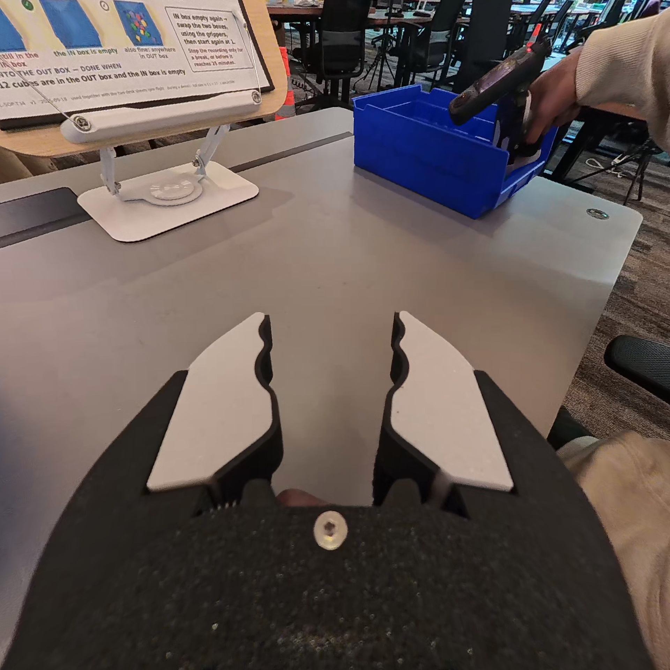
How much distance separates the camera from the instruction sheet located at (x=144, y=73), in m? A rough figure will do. ~0.28 m
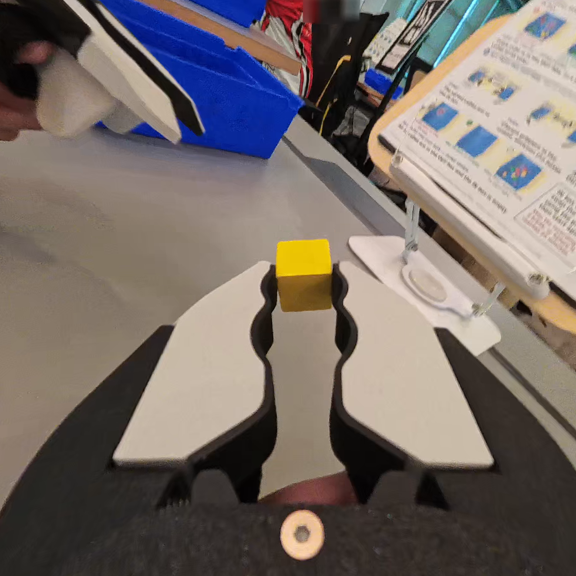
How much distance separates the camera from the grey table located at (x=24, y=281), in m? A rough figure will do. ~0.24 m
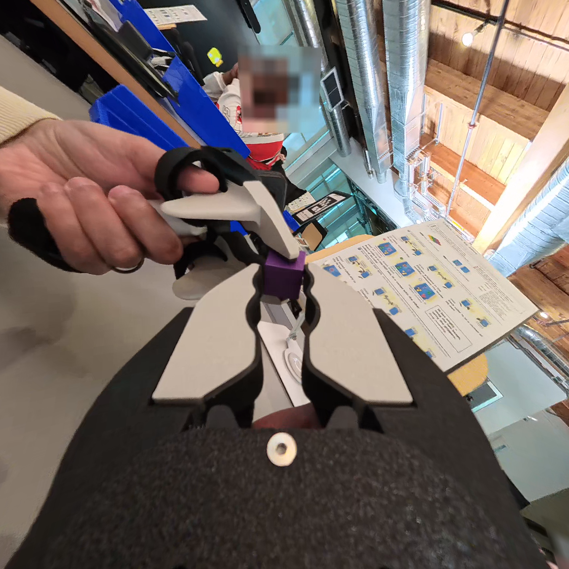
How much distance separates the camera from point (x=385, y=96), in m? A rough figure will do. ~4.00 m
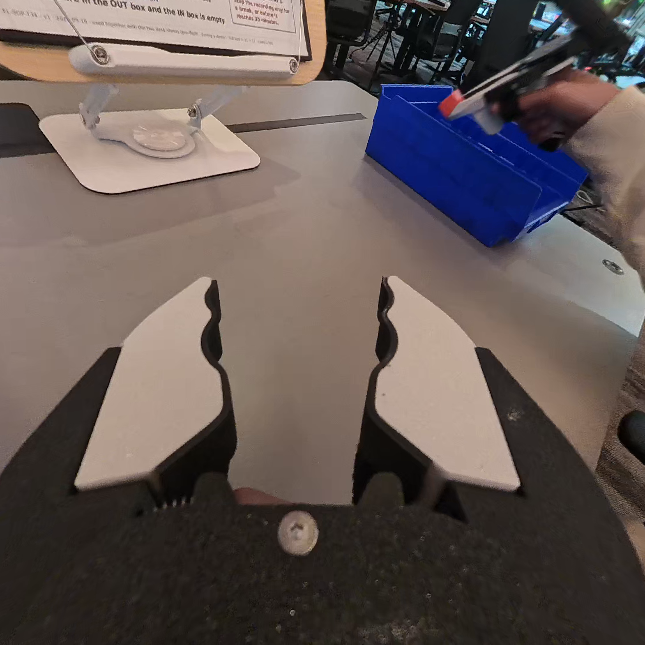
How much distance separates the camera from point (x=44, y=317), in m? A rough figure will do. ~0.23 m
